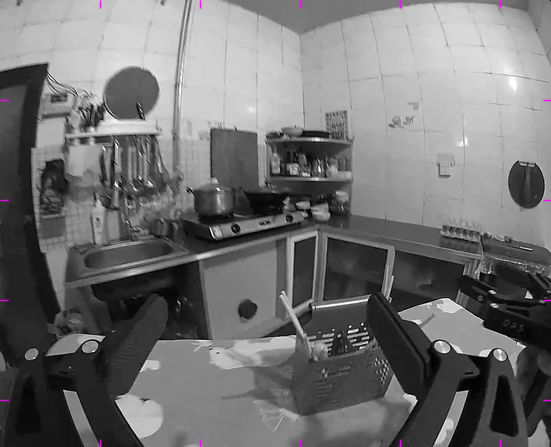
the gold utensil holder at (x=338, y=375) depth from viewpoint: 27 cm
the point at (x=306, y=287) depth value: 171 cm
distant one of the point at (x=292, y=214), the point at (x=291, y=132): the point at (x=291, y=132)
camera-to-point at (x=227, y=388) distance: 34 cm
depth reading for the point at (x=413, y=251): 122 cm
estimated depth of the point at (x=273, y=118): 202 cm
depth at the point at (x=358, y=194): 204 cm
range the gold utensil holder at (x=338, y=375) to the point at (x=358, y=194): 193 cm
